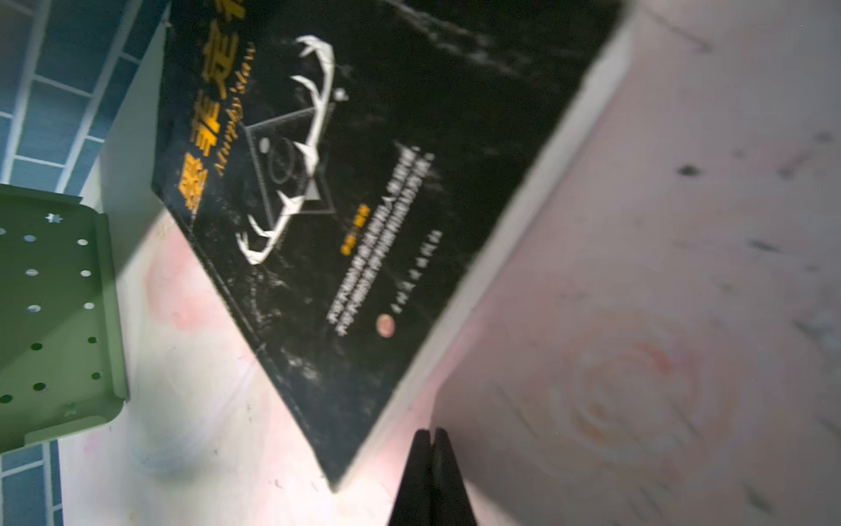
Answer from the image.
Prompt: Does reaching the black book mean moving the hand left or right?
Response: left

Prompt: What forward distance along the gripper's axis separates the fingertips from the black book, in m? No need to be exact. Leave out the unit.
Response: 0.04

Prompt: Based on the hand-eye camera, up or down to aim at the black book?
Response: up

